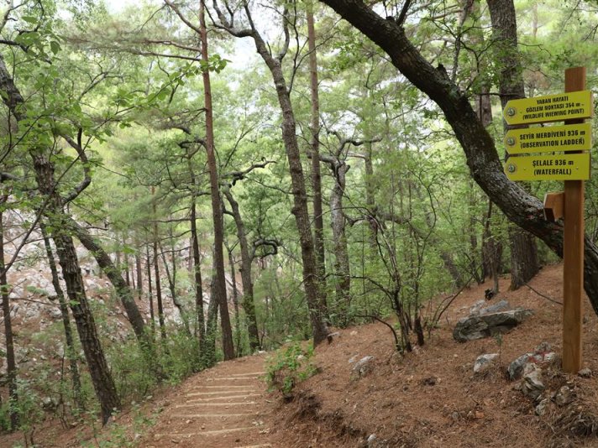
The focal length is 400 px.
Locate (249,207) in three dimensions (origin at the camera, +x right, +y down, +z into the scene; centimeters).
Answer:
(-188, -62, 1509)

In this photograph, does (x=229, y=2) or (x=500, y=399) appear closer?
(x=500, y=399)

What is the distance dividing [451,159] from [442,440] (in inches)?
222

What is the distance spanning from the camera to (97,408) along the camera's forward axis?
8.90 meters

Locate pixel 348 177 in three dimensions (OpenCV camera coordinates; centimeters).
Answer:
(262, -245, 2115)

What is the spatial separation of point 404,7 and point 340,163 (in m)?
6.97

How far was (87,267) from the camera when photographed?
69.2 ft

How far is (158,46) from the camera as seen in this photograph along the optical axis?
33.6 feet

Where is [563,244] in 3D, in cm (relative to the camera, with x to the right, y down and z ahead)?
(199, 15, 305)

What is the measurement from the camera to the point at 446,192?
8135 millimetres

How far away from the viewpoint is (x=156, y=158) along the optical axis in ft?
38.7

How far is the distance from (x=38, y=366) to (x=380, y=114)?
1371 centimetres

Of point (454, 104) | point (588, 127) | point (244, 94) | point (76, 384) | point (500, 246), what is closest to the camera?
point (588, 127)

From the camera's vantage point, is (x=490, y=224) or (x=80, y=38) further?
(x=80, y=38)

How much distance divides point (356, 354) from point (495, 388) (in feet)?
8.85

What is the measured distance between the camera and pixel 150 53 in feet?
31.3

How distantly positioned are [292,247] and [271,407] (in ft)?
52.4

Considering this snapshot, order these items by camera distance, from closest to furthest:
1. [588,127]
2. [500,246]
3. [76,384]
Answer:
[588,127]
[500,246]
[76,384]

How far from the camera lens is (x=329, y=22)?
10.4m

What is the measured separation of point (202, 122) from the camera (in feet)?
40.6

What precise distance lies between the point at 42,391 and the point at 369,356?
12.1 m

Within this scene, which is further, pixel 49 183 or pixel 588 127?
pixel 49 183

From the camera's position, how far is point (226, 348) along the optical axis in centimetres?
1086
